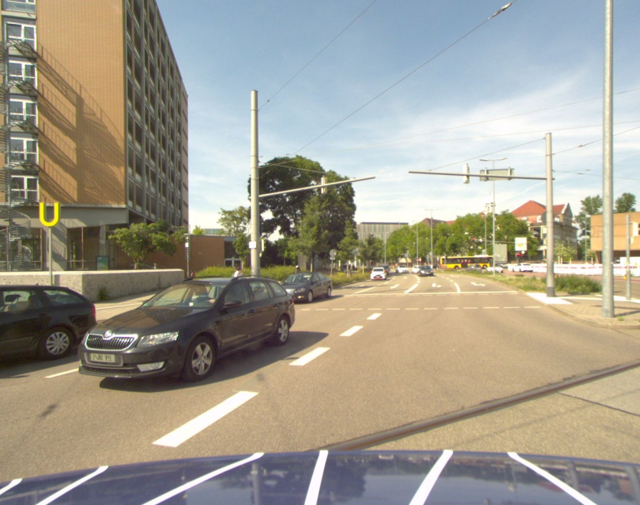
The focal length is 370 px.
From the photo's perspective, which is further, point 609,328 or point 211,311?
point 609,328

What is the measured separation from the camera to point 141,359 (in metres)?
4.56

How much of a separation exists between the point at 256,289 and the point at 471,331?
248 inches

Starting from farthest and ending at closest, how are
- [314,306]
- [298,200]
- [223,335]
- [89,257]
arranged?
[298,200] → [89,257] → [314,306] → [223,335]

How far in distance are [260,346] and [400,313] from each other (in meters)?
8.82

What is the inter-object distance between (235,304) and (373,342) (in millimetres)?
3452

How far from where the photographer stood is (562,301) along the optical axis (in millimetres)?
16741

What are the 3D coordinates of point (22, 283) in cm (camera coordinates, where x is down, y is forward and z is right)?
(136, 1590, -1280)

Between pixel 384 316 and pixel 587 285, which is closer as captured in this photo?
pixel 384 316

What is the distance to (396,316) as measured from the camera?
13468mm

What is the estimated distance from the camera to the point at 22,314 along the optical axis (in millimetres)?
7038

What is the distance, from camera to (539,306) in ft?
48.6

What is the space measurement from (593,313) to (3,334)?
15617 millimetres

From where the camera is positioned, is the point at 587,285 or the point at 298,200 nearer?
the point at 587,285

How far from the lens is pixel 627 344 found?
25.5ft

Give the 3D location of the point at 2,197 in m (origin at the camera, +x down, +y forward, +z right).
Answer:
(-5.12, 35.08, -29.79)

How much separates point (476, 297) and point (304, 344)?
47.3 feet

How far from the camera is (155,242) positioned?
3630 cm

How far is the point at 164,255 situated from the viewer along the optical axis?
41.6 meters

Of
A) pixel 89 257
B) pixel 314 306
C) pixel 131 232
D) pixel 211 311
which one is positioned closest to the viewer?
pixel 211 311

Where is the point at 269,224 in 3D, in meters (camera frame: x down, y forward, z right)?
(-4.62, 62.65, -8.51)

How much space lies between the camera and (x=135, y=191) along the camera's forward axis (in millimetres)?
41196

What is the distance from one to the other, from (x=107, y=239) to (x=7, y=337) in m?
38.8
